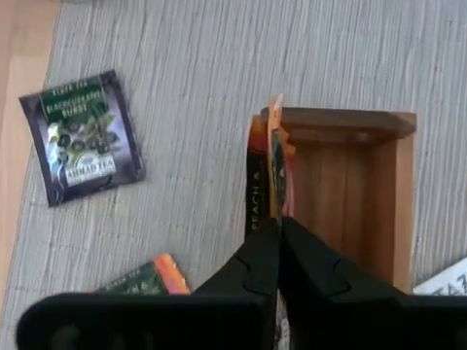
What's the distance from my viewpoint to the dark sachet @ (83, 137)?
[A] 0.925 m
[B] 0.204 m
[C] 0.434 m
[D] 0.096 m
[B] 0.204 m
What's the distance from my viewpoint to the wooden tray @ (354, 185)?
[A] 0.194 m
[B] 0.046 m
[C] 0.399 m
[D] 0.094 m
[A] 0.194 m
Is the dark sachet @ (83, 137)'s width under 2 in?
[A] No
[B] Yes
[A] No
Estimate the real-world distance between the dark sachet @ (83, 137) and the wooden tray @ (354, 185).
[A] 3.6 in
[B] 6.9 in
[B] 6.9 in
